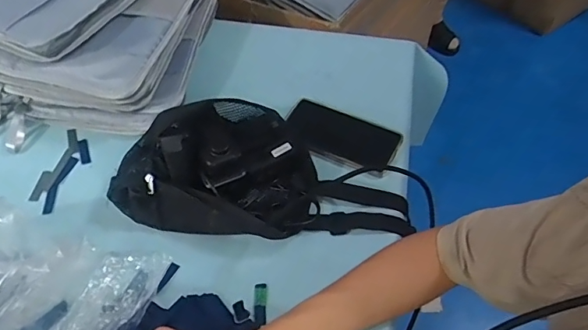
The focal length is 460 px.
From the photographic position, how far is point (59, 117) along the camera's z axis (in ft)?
2.184

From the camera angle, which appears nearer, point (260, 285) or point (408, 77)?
point (260, 285)

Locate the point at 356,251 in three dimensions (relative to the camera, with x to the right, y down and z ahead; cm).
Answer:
(7.5, 10.3, 54.0)

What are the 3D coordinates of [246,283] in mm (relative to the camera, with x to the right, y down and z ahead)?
(-54, 136, 522)

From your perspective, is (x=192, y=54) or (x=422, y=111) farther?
(x=422, y=111)

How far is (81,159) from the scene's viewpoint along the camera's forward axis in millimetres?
642

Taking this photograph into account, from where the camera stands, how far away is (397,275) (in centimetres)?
46.9

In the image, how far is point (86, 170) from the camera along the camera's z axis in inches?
24.81

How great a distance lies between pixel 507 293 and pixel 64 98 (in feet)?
1.973

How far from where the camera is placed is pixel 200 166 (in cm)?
54.2

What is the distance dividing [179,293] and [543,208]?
0.383 metres

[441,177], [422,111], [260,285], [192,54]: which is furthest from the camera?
[441,177]

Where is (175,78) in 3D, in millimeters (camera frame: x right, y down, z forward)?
(-178, -129, 683)

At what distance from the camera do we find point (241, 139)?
57.1 cm

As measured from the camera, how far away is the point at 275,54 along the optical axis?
78.4 centimetres

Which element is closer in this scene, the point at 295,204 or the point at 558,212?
the point at 558,212

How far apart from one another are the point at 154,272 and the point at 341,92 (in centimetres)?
44.0

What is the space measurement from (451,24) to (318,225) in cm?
154.6

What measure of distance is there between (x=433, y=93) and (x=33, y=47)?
2.348ft

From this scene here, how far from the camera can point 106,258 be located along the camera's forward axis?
0.450 metres

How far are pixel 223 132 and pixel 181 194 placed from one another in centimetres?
9.2

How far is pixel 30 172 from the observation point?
2.068ft

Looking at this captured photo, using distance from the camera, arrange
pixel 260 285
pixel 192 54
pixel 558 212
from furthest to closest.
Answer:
pixel 192 54 > pixel 260 285 > pixel 558 212
